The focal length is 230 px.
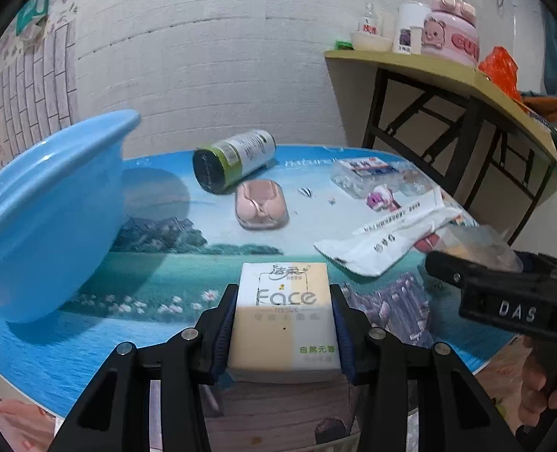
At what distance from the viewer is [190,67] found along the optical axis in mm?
565

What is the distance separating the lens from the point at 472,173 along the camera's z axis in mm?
968

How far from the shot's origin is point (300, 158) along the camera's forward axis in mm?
311

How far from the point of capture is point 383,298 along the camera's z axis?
0.14 metres

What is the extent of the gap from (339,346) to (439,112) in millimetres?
732

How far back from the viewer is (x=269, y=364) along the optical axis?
79 millimetres

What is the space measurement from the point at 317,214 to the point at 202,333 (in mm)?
156

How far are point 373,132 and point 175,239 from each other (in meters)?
0.70

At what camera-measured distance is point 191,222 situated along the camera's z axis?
0.19m

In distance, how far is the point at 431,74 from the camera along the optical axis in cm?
24.8

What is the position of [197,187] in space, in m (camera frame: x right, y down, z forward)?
(-0.088, -0.042, 0.237)

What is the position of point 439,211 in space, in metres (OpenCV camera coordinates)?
(0.177, -0.017, 0.206)

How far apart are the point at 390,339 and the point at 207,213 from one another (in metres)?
0.18

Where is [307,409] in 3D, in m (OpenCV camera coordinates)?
(0.014, 0.089, 0.085)

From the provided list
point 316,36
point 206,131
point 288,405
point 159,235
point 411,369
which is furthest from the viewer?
point 206,131

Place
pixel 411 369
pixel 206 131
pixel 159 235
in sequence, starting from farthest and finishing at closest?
pixel 206 131
pixel 159 235
pixel 411 369

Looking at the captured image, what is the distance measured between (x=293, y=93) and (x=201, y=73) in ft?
1.03

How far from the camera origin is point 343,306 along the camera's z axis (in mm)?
93

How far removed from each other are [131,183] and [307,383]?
289 mm

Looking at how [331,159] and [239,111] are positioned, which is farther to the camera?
[239,111]

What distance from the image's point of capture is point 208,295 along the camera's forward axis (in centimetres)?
13.6

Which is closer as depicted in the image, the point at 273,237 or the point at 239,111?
the point at 273,237

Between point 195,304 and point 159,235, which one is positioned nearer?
point 195,304
